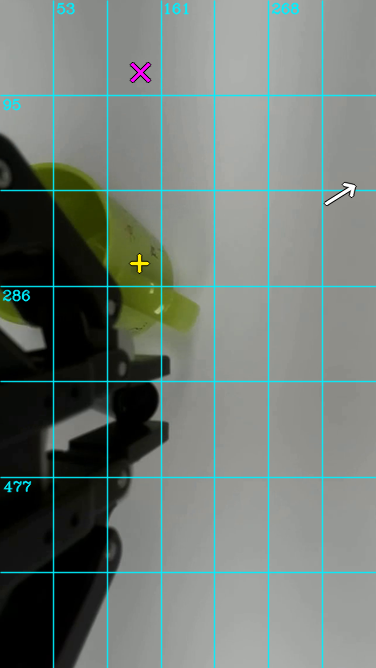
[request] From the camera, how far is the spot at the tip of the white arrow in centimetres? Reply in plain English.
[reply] The depth of the spot at the tip of the white arrow is 26.7 cm.
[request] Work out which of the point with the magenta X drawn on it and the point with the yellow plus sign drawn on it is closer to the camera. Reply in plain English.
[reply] Weighing the point with the magenta X drawn on it against the point with the yellow plus sign drawn on it for camera distance, the nearer is the point with the yellow plus sign drawn on it.
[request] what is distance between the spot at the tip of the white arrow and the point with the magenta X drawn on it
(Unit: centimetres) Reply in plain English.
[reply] The spot at the tip of the white arrow and the point with the magenta X drawn on it sit about 18.4 cm from each other.
